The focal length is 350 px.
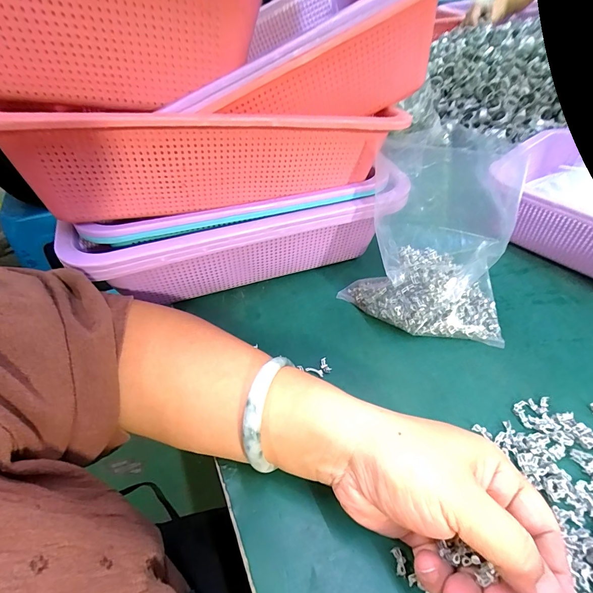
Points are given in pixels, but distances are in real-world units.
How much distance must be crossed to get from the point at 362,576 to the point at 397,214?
0.876 feet

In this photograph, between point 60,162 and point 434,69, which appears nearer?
point 60,162

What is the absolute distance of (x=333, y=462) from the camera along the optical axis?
0.600 ft

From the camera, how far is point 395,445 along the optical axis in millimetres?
167

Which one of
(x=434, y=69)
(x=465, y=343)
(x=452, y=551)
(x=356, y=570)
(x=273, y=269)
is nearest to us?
(x=452, y=551)

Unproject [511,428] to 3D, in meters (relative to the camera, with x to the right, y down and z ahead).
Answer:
(0.155, 0.095, 0.251)

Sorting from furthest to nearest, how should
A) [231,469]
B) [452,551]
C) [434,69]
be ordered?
1. [434,69]
2. [231,469]
3. [452,551]

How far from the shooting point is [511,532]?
0.146 meters

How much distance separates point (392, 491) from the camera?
0.520ft

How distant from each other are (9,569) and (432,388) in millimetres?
261

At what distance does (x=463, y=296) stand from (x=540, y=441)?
123mm

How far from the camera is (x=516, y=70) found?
647 millimetres

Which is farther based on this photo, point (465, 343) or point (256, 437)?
point (465, 343)

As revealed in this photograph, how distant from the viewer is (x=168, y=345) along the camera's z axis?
0.748ft

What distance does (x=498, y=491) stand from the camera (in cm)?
17.0

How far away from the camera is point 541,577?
0.472 ft

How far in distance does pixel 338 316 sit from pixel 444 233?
129 millimetres

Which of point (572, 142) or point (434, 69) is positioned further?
point (434, 69)

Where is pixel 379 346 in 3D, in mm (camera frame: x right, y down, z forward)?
(73, 44, 307)

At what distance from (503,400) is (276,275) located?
22.7cm

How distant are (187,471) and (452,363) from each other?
890 mm

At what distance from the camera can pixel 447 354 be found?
0.983ft

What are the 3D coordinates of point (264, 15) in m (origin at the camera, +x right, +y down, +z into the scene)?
(-0.034, -0.299, 0.371)
